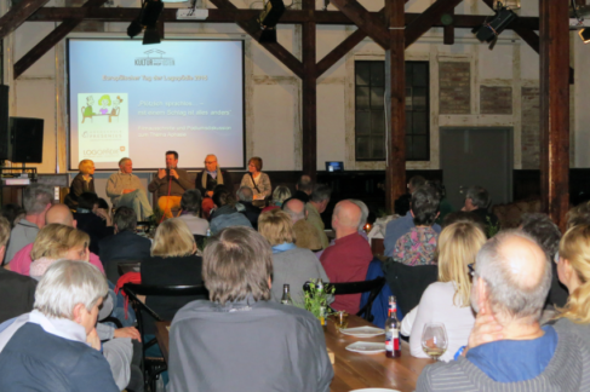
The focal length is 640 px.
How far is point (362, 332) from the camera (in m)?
2.914
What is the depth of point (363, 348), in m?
2.650
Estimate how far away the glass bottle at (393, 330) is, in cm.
254.9
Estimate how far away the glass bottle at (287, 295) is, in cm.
293.2
